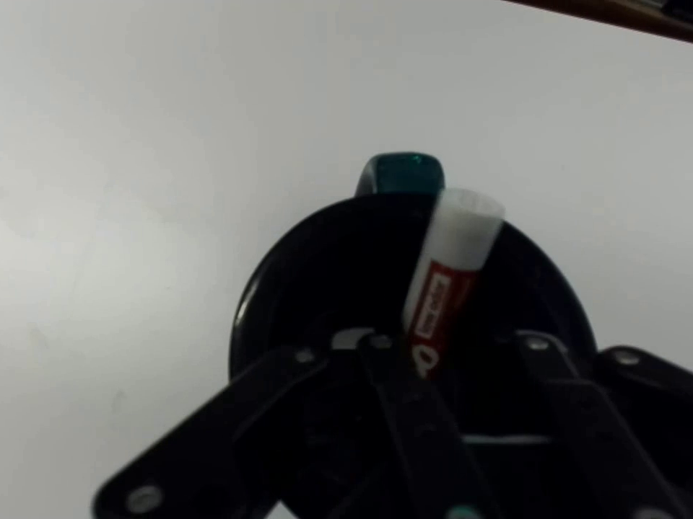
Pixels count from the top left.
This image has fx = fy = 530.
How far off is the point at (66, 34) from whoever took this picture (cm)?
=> Maybe 27.0cm.
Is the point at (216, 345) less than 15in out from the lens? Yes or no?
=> yes
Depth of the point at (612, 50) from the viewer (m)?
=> Somewhere near 0.322m.
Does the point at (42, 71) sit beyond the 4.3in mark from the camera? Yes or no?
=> yes
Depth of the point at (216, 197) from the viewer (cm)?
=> Maybe 25.2cm.
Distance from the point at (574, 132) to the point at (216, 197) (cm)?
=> Roughly 19.7cm.
